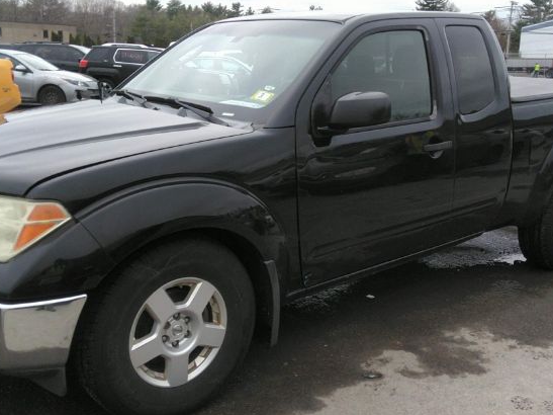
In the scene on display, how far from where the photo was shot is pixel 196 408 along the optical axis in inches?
115

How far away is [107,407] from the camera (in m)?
2.65

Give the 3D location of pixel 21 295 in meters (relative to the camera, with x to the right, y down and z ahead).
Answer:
(-0.94, 0.32, 2.33)

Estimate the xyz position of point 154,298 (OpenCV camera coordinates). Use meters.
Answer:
(-0.51, 0.38, 2.64)

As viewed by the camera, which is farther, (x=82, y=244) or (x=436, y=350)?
(x=436, y=350)

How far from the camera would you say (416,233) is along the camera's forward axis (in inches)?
150

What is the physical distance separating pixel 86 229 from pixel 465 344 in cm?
242

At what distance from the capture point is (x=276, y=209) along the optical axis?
10.0 ft

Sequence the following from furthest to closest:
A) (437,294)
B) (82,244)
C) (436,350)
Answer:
(437,294), (436,350), (82,244)

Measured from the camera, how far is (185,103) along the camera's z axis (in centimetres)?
348

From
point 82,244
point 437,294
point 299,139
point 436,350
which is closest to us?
point 82,244

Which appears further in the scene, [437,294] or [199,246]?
[437,294]

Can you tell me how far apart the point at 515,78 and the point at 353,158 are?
3.05 m

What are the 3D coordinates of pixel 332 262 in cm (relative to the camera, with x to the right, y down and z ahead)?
(30, 29, 339)

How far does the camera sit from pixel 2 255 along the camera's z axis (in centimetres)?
238

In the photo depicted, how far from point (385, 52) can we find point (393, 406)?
6.39 feet

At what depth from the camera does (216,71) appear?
366 centimetres

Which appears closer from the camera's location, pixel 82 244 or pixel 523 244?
pixel 82 244

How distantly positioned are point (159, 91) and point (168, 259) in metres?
1.48

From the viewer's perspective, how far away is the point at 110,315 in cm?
252

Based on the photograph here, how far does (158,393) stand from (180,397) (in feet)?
0.40

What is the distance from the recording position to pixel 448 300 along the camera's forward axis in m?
4.49

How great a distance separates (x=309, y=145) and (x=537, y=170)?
2185 millimetres
